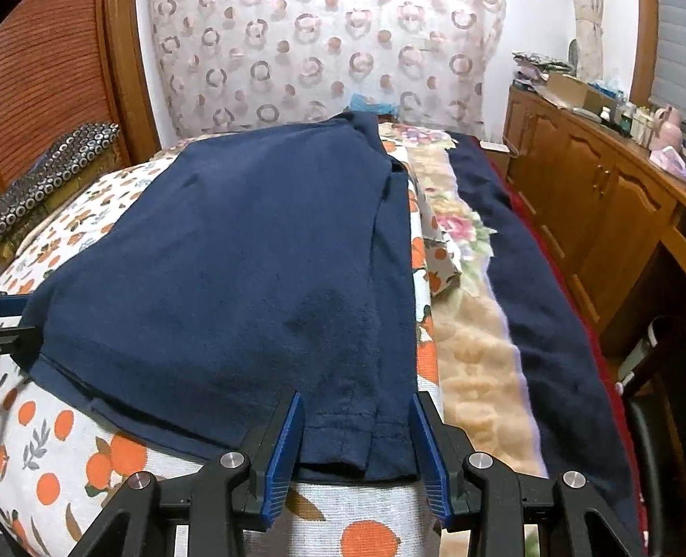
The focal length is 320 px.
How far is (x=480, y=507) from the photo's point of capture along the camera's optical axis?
56 millimetres

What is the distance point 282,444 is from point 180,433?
7.7 cm

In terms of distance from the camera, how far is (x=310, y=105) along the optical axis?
1.818 meters

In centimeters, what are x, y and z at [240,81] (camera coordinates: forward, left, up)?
(171.0, 63.7, 124.5)

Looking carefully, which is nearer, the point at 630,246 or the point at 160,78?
the point at 630,246

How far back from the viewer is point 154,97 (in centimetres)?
172.2

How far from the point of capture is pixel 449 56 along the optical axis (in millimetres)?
1535

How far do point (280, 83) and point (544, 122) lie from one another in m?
1.478

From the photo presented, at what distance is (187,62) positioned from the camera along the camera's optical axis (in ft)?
5.218

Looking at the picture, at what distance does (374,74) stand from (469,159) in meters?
0.999

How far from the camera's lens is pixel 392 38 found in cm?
151.4

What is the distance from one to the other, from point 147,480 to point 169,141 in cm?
246.4

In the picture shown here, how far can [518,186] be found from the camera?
1.616 metres

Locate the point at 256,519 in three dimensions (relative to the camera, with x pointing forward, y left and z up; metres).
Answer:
(0.056, 0.020, -0.051)

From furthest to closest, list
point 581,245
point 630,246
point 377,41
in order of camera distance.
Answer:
point 377,41, point 581,245, point 630,246

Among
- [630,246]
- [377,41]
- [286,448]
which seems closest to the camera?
[286,448]

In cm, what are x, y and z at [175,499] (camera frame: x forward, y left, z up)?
(5.7, 4.1, -5.0)

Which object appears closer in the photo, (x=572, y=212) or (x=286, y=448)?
(x=286, y=448)

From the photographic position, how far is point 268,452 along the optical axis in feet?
0.244

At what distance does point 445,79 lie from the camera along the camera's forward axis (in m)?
1.633

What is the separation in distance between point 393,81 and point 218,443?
2032mm

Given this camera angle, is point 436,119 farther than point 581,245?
Yes

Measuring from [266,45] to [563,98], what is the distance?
1.618m
